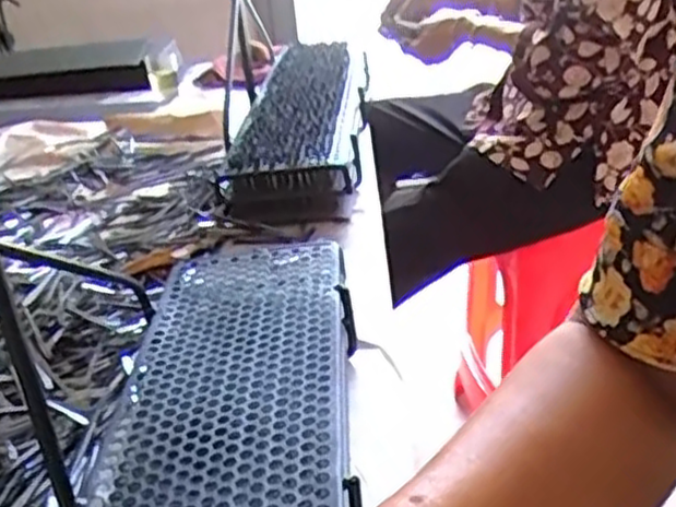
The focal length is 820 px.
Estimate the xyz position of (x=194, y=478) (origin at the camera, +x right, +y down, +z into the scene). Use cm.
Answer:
(-8.0, 12.5, 45.6)

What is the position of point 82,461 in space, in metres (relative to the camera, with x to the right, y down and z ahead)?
(-0.177, 0.144, 0.566)

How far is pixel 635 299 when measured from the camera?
1.146ft

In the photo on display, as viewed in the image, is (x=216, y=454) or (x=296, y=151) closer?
(x=216, y=454)

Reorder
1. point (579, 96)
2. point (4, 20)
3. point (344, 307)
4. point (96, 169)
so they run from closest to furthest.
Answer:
point (344, 307) → point (579, 96) → point (96, 169) → point (4, 20)

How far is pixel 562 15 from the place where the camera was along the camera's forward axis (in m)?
1.054

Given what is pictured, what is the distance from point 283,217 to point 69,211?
31.9 centimetres

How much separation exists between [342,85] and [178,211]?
32.8 centimetres

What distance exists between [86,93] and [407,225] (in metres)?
0.684

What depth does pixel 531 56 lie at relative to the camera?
1.083 metres

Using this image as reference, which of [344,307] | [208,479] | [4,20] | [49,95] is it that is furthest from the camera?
[4,20]

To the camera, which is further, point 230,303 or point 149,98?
point 149,98

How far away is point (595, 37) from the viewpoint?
3.308ft

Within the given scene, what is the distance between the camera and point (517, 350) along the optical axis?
1.255 m

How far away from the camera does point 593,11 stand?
39.45 inches

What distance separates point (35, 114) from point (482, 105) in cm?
78.3

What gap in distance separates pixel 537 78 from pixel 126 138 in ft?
2.122

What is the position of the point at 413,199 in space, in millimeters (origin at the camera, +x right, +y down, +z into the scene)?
(111, -80, 1211)

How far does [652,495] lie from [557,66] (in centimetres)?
79.0

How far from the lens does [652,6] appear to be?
1.020 meters

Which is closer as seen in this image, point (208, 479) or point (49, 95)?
point (208, 479)

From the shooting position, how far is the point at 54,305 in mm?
714

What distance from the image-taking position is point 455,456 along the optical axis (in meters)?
0.318
